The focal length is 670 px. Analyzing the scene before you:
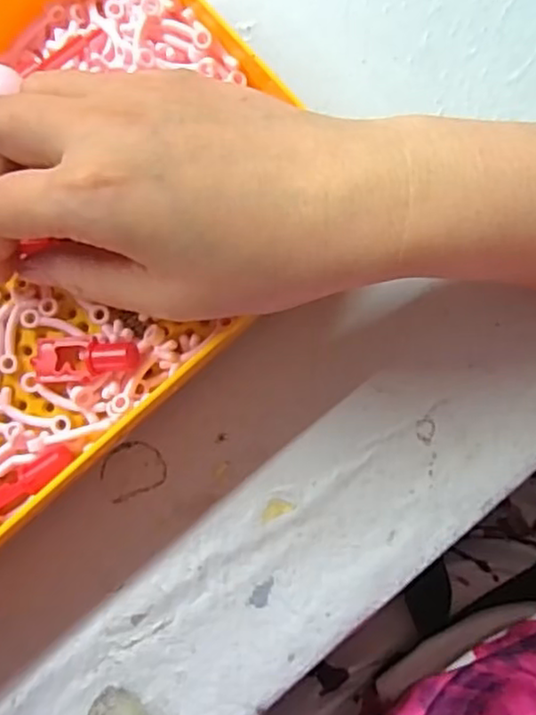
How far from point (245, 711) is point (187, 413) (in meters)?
0.11

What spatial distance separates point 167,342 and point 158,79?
92 millimetres

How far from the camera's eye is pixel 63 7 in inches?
9.61

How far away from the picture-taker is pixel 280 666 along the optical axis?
0.26m

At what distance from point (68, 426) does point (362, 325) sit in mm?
115

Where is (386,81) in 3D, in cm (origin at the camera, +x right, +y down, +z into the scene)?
(4.9, -11.4, 26.2)

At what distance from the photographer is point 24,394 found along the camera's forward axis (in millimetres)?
254

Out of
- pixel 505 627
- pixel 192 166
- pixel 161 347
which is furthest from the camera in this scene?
pixel 505 627

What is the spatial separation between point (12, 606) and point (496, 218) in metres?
0.22

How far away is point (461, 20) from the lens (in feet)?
0.85

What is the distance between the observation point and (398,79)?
0.858ft

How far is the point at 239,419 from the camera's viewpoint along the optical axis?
0.26m

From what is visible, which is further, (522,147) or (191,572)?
(191,572)

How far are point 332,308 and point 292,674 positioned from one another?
13.5cm

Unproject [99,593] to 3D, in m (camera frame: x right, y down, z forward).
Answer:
(-0.062, 0.086, 0.267)

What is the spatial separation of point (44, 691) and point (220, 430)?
0.369 feet

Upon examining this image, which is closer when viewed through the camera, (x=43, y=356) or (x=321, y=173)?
(x=321, y=173)

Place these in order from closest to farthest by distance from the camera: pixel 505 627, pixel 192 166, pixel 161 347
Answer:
pixel 192 166 → pixel 161 347 → pixel 505 627

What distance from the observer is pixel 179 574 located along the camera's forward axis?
0.26 meters

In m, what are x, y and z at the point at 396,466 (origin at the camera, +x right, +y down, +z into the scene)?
(0.049, 0.040, 0.259)

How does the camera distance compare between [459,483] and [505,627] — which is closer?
[459,483]

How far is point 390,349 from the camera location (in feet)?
0.85

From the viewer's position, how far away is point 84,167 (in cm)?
18.1
